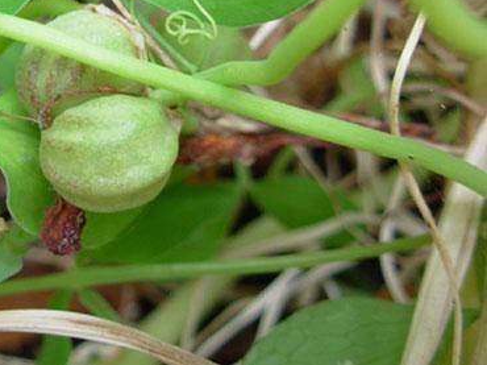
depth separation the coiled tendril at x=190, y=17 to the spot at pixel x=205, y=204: 21 millimeters
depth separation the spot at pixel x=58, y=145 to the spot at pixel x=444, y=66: 32 millimeters
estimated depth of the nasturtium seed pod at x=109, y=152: 117 millimeters
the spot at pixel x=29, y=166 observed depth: 124 millimeters
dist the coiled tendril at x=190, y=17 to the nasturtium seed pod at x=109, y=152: 18 millimeters
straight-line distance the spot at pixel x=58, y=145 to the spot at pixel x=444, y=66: 48 millimeters
